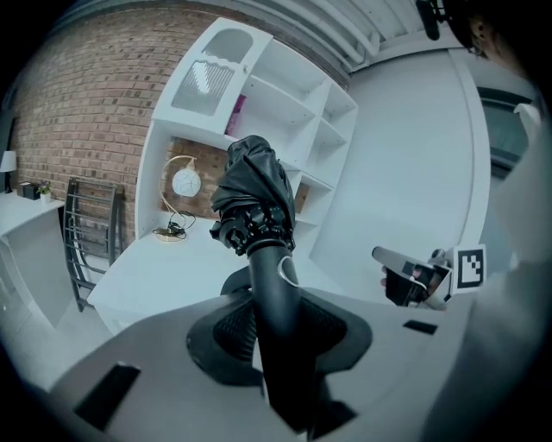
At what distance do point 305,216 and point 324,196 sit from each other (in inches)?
8.21

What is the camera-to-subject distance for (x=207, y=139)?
51.5 cm

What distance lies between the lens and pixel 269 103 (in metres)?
0.557

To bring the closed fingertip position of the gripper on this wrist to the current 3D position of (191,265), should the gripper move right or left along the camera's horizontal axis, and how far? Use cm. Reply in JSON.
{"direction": "left", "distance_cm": 33.5}

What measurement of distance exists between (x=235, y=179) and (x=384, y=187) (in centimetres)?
89.5

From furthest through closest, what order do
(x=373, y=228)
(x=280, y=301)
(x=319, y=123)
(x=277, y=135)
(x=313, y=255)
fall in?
1. (x=313, y=255)
2. (x=277, y=135)
3. (x=373, y=228)
4. (x=319, y=123)
5. (x=280, y=301)

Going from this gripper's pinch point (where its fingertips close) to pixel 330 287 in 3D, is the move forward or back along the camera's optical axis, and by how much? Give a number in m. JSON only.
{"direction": "forward", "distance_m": 0.503}

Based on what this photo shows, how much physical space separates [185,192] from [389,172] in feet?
3.672

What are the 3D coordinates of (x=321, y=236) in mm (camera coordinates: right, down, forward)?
(371, 110, 1024)

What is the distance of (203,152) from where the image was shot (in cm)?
67.6

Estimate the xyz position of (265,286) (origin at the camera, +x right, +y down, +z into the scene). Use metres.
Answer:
(-0.008, 0.047, 0.090)

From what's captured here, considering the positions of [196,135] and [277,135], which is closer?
[196,135]

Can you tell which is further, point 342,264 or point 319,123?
point 342,264

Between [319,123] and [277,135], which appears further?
[277,135]

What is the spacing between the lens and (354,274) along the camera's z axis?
2.370ft

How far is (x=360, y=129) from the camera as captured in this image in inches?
31.41

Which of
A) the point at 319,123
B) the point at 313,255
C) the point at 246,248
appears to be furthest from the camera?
the point at 313,255

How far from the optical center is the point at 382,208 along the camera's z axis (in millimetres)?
644

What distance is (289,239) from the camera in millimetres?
115

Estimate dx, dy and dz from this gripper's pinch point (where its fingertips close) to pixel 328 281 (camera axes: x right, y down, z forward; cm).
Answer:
(28.7, 28.0, 55.7)

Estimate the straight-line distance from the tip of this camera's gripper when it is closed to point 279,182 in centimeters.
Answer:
9.0

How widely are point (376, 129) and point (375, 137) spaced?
0.081 m

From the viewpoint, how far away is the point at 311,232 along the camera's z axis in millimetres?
885

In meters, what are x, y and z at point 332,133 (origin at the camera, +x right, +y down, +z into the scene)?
(0.351, -0.551, 0.675)

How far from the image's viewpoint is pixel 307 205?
3.164 feet

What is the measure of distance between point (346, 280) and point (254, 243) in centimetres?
89.6

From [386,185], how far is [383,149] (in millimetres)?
260
